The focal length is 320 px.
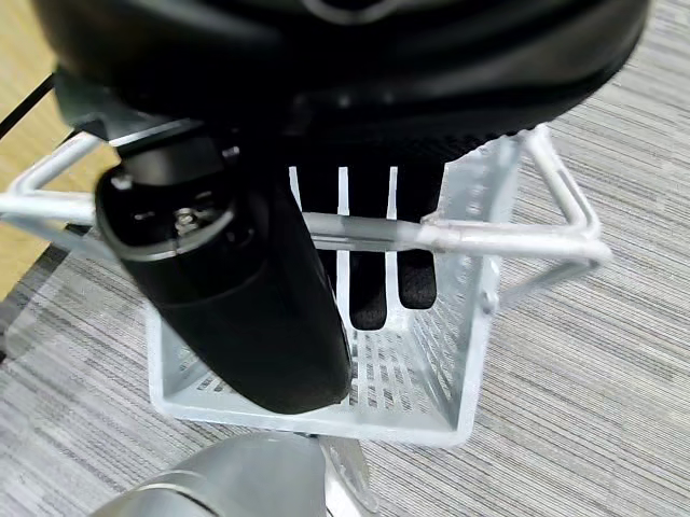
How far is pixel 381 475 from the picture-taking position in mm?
561

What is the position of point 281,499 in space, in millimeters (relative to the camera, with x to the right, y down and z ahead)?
(-35, 133, 187)

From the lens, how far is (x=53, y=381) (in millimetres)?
655

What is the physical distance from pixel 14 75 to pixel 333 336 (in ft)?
2.18

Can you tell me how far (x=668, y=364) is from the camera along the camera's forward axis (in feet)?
1.97

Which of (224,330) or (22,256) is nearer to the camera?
(224,330)

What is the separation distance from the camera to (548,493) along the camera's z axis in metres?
0.54

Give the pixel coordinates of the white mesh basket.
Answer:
[431, 355]

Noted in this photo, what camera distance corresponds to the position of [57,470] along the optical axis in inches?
23.43

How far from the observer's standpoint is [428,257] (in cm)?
12.7

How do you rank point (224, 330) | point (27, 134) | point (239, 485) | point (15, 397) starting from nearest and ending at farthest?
point (224, 330), point (239, 485), point (27, 134), point (15, 397)

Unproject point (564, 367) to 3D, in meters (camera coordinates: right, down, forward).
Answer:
(0.415, 0.186, 0.611)

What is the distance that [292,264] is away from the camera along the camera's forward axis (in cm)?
6.3

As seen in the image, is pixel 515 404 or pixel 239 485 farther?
pixel 515 404

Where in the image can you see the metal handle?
(464, 236)

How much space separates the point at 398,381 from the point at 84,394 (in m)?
0.67

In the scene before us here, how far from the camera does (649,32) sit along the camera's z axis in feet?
3.10

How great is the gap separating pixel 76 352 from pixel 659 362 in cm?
114.7

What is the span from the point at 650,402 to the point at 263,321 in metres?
0.80
